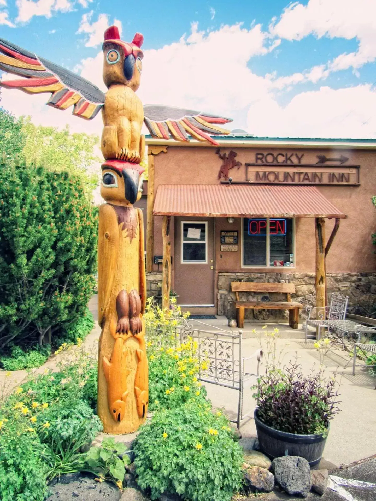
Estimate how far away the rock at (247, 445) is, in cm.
334.8
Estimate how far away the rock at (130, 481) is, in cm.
280.3
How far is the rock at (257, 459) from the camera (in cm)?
307.2
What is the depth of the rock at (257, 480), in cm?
287.3
